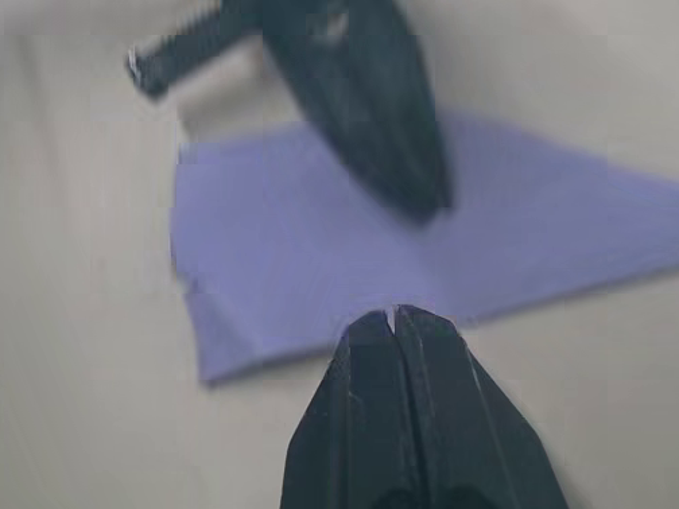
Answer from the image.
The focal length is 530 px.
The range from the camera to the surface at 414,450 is 6.3 cm.
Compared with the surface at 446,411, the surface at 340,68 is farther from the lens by 7.4 cm.
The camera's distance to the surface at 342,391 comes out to 7.0 cm.
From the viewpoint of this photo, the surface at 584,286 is 12.4 cm away.
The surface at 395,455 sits 6.0 cm from the camera.
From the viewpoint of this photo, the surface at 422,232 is 14.0 cm away.
